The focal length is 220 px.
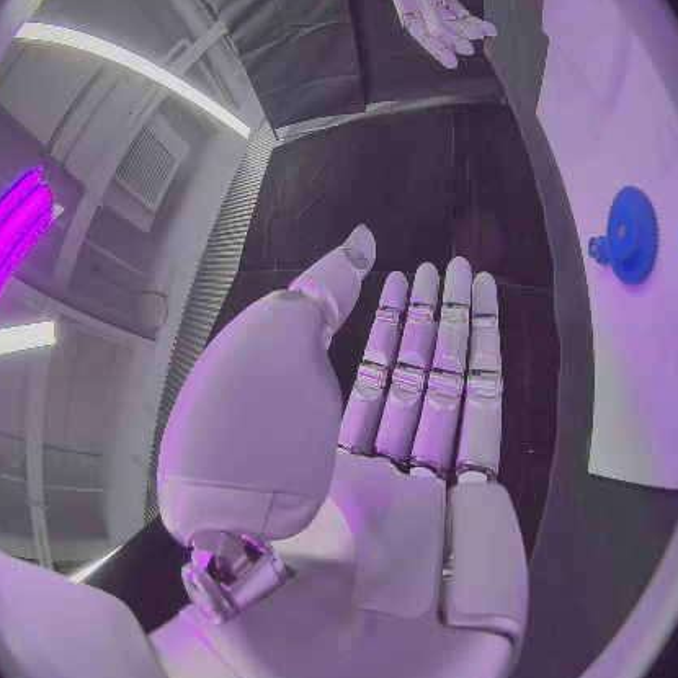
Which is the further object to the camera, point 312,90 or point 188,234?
point 188,234

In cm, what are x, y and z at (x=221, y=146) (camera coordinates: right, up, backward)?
(-102.6, 134.9, -149.5)

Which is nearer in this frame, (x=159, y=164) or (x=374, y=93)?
(x=374, y=93)

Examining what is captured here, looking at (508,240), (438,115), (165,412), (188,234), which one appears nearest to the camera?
(508,240)

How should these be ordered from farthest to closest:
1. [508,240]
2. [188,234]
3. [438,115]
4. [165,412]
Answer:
[188,234]
[165,412]
[438,115]
[508,240]

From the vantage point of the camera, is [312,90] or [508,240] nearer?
[508,240]

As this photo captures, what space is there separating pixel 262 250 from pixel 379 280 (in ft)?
1.90

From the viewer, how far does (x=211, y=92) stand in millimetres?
1418

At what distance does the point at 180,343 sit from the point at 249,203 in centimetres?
75.3

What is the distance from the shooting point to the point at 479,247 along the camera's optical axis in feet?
1.97

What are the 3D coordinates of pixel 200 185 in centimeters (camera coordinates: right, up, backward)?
(-110.8, 97.8, -140.1)

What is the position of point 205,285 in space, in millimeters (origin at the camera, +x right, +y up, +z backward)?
(-740, 234, -1082)

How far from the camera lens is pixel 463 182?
2.193ft

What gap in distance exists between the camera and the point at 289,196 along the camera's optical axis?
990 mm

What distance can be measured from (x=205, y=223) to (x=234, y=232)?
38.4cm

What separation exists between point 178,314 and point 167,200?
951 mm

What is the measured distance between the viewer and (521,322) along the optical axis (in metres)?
0.51

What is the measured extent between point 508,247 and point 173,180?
7.522 ft

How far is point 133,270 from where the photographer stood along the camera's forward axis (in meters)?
1.17

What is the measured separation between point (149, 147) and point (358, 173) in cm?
161.3

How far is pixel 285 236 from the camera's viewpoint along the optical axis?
3.036 ft

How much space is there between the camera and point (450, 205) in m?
0.67

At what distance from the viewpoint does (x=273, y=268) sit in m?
0.90
